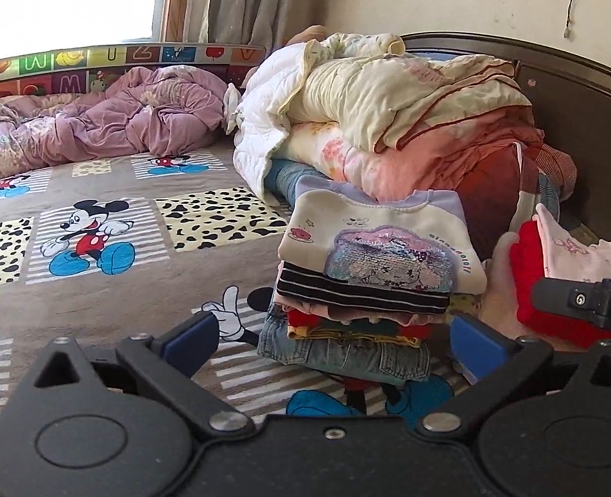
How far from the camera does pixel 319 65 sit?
825mm

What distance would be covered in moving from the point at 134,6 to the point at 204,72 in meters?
0.586

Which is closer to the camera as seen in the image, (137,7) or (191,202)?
(191,202)

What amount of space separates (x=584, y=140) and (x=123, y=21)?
1.870m

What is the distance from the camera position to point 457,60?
2.177 ft

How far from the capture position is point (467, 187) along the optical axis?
23.57 inches

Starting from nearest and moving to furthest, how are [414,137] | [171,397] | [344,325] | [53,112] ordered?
[171,397] → [344,325] → [414,137] → [53,112]

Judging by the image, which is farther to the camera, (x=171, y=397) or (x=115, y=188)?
(x=115, y=188)

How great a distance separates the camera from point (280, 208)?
0.890 metres

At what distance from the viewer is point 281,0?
4.723 ft

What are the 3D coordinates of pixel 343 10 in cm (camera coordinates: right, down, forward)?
(16.3, -115.3, 146.8)

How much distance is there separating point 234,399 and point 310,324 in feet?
0.433

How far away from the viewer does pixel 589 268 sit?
0.298 m

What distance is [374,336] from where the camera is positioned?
42.8 cm

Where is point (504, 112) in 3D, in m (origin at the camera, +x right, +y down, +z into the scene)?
(0.416, -0.286, 0.635)

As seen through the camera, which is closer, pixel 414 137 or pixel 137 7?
pixel 414 137

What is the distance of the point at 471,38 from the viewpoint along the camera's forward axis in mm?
931

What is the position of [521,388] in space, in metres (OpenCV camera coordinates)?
(0.049, 0.033, 0.067)

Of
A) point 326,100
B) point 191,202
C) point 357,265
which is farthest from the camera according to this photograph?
point 191,202

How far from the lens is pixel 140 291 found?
1.824 ft

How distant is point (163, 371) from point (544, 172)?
0.722 m

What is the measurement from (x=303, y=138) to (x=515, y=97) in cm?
50.5

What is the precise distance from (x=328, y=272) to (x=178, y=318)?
277 millimetres
